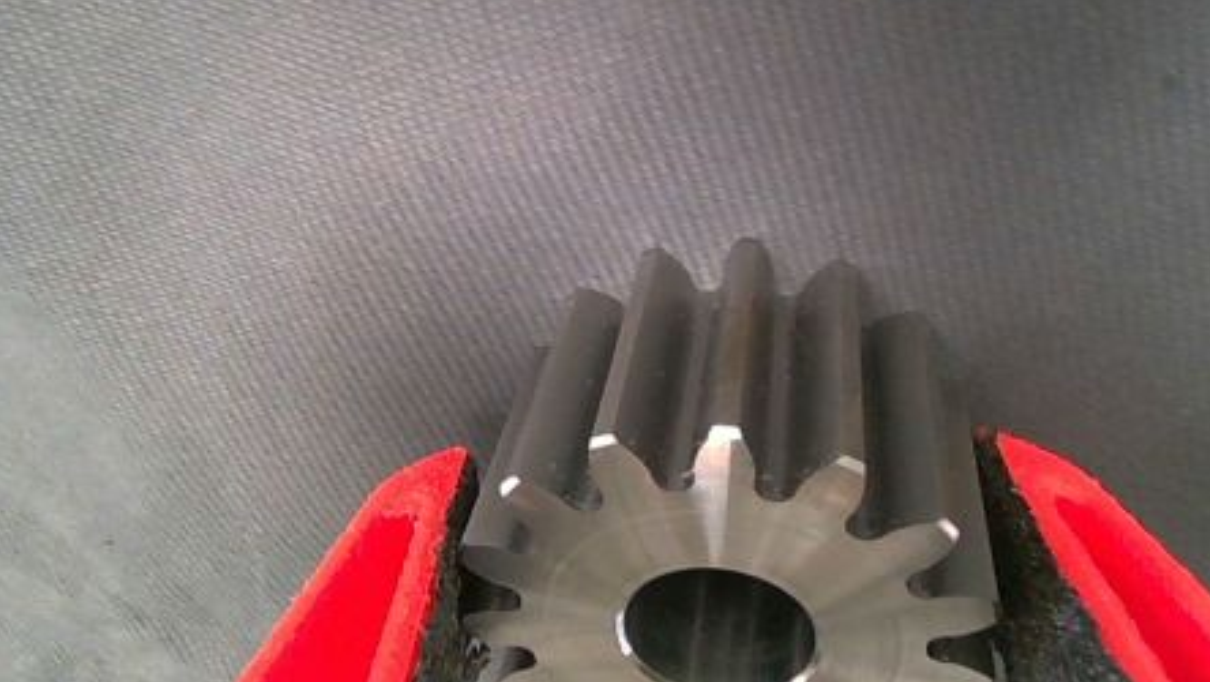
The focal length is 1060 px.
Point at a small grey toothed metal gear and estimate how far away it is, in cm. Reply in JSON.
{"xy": [726, 533], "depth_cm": 7.4}
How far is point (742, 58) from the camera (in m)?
0.08
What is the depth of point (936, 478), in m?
0.07
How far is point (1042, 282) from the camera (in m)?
0.09
